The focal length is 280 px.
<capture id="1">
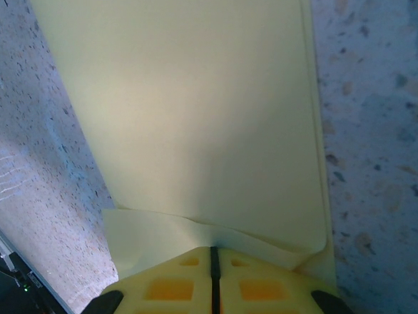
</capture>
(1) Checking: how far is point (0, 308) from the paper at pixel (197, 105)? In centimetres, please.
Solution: 48.9
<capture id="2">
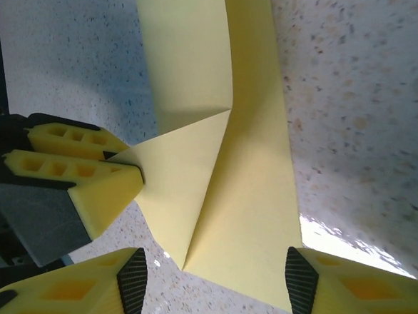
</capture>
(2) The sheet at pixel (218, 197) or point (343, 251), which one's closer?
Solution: point (343, 251)
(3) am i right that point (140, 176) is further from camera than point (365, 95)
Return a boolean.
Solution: True
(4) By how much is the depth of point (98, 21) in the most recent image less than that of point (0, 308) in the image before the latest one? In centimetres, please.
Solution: 16.3
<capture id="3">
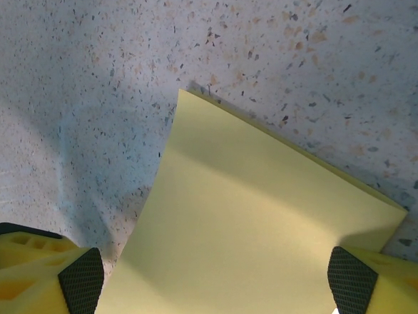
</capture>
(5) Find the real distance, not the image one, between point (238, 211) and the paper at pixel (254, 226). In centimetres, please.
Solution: 0.9
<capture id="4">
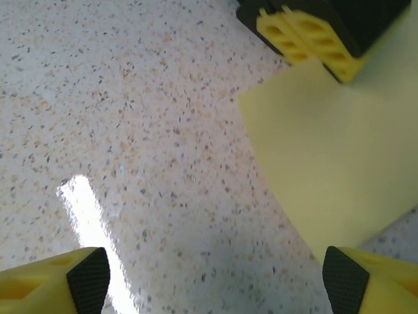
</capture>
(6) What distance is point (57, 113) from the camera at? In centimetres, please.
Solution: 17.8
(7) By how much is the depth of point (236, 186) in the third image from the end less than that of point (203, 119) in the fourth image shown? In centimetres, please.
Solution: 2.2
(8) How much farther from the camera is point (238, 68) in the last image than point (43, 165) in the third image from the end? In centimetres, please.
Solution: 4.0
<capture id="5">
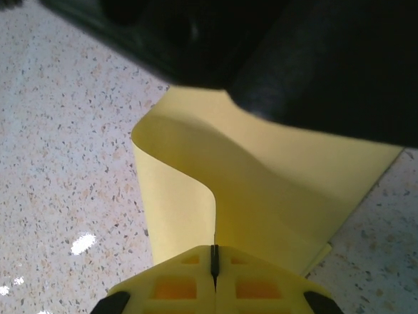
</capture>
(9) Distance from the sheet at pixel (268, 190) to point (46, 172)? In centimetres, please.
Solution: 16.1
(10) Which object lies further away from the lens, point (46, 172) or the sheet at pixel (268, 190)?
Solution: point (46, 172)
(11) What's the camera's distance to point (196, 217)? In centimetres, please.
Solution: 13.3
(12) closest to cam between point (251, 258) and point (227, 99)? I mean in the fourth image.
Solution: point (251, 258)
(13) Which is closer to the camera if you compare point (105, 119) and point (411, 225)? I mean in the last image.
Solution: point (411, 225)
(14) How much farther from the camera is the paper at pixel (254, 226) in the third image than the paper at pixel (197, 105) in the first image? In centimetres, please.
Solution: 3.9
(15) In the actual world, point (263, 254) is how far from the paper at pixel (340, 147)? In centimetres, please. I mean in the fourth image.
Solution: 7.2
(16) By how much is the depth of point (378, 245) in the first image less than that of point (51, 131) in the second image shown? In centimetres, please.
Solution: 10.4
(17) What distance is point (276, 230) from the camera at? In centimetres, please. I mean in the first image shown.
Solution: 7.2
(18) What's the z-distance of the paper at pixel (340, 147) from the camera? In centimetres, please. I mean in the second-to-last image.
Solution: 15.3
